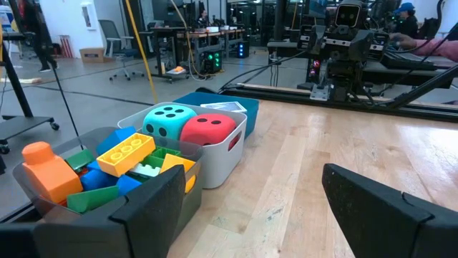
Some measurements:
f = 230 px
In the pointing direction, the distance still to close between the jaws and the green brick at pixel (x=83, y=201) is 97mm.
To be in line with the green brick at pixel (x=83, y=201), the fingertips should slide 160mm to the left.
From the wrist cam's viewpoint, getting the tool on the green brick at pixel (x=83, y=201) means going down.
Along the gripper's pointing direction, the cyan die lies ahead of the fingertips by 284mm.
To be level with the yellow brick at pixel (x=127, y=153), the gripper must still advance 161mm.
